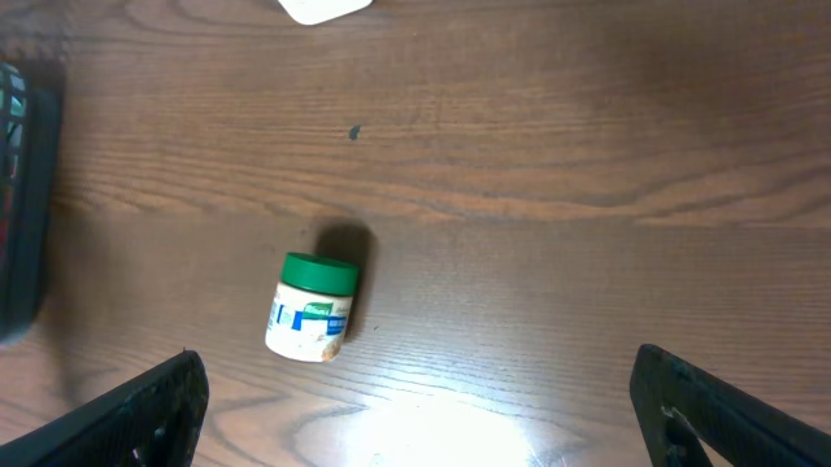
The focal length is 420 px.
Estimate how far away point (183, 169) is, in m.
0.473
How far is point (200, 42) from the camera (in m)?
0.480
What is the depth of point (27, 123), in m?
0.489
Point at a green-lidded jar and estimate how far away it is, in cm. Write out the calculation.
Pixel: (318, 279)
Edges: (275, 299), (346, 317)
Apparent size = sqrt((346 - 275)**2 + (317 - 299)**2) = 73 px
Actual size ~ 6.2 cm
Depth = focal length * actual size / apparent size = 420 * 6.2 / 73 = 35.7 cm
